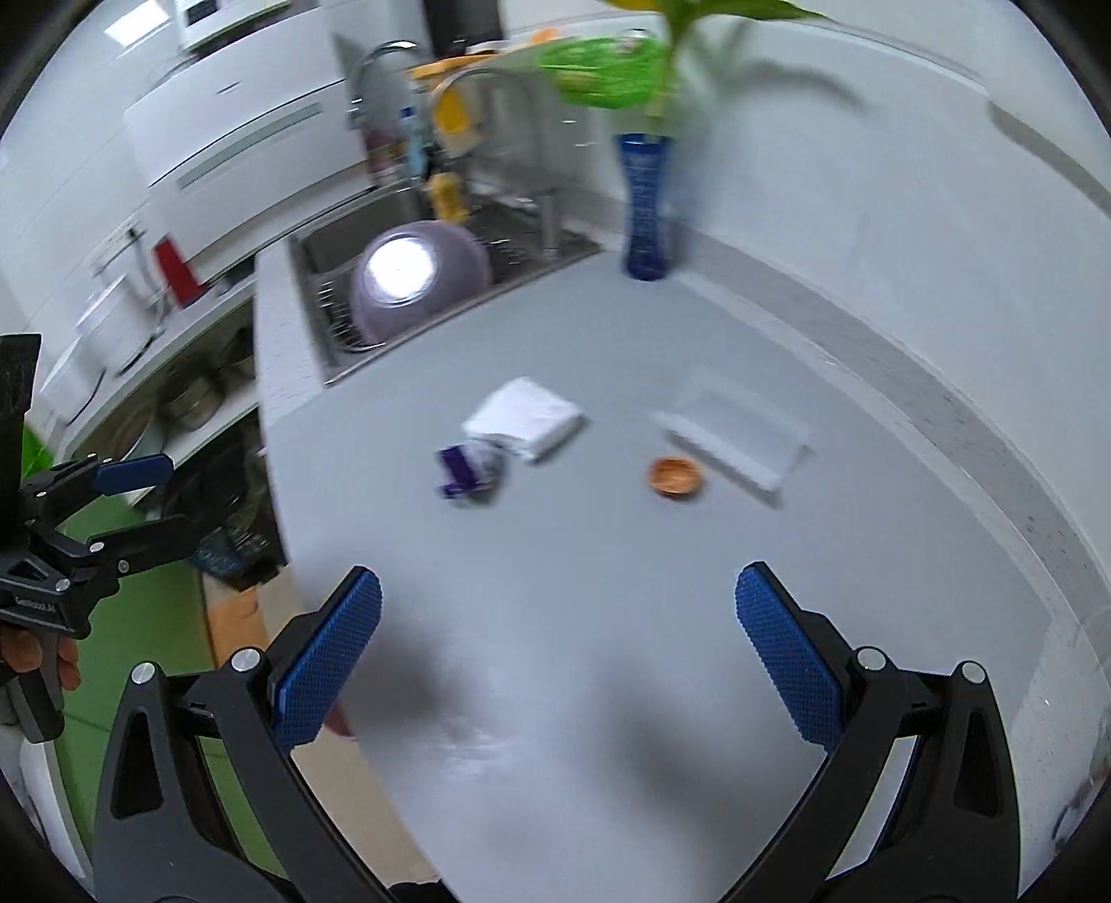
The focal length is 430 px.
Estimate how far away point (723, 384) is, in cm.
36.9
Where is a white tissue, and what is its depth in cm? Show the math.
Pixel: (526, 418)
Edge pixels: (485, 400), (560, 443)
Span in pixels = √((560 - 485)² + (443 - 400)²) = 86 px
Real span ≈ 7.2 cm
Depth = focal length · real span / span in pixels = 430 · 7.2 / 86 = 36.0 cm
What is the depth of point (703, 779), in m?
0.187
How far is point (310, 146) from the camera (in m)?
0.704
